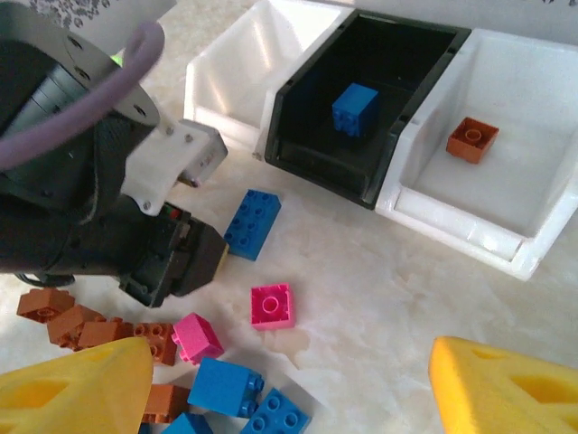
How far do I shift left or right to line up with the black bin at <424, 54>? Tell me briefly.
Approximately 5.3 inches to the right.

Is my end effector aligned on the containers at <226, 81> inside 1.4 inches? True or false?
False

sideways and vertical correction to aim the gripper at the blue brick at <355, 108>? Answer in a sentence.
Move 2.6 inches to the right and 0.7 inches up to align with the blue brick at <355, 108>.

Which direction and how far sideways to align the fingertips with the orange-brown brick at <471, 140>? Tell me briefly.
Maybe 6.4 inches to the right.

What advance is still needed to bring the fingertips level with the containers at <226, 81>? Tell me briefly.
14.9 inches in the pointing direction.

